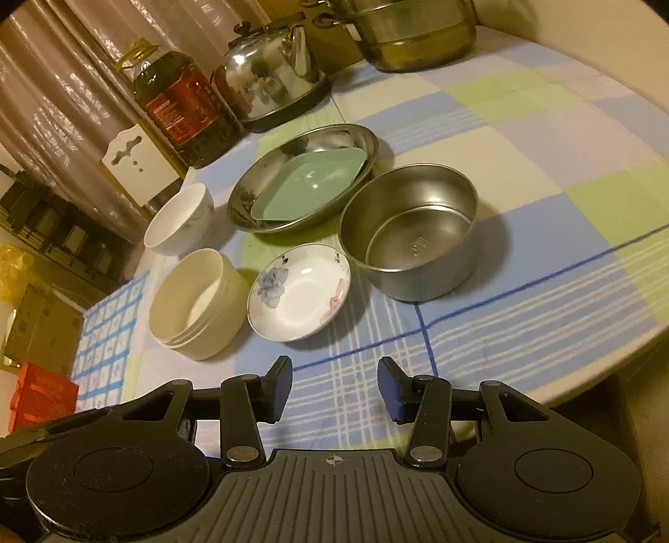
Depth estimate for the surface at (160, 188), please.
Approx. 138.9 centimetres
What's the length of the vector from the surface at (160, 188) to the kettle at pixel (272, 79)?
Approx. 117.8 centimetres
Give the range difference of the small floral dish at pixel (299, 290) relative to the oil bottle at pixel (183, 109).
Approx. -22.1 centimetres
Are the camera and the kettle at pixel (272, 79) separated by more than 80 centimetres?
No
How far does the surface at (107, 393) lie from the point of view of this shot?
Approx. 84.4 centimetres
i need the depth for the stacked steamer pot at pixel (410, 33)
Approx. 40.4 centimetres
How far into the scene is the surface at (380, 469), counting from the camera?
Approx. 5.3 centimetres
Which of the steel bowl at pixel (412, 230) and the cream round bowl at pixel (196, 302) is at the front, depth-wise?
The steel bowl
